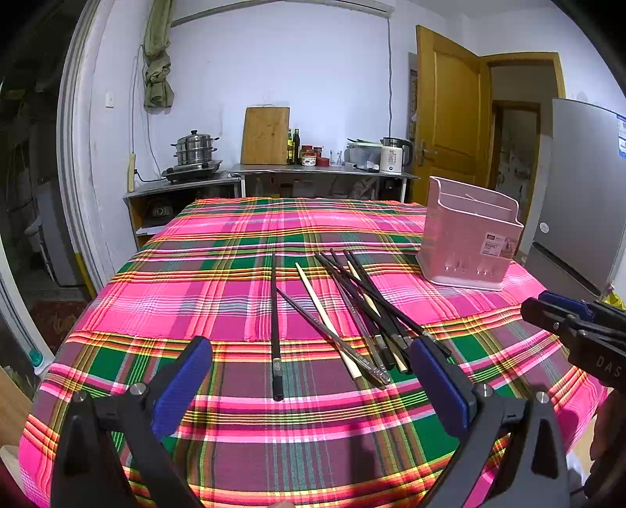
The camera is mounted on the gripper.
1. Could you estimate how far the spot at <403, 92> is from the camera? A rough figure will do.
1.5 meters
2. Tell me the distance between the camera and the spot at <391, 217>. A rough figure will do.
0.6 meters
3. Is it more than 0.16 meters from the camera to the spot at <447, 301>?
yes
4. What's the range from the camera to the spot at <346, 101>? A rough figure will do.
1.5 meters
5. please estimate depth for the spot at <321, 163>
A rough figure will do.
1.5 meters
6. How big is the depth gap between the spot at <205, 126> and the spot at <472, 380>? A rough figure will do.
1.2 meters
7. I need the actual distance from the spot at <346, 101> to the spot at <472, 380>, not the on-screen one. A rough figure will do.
1.9 meters
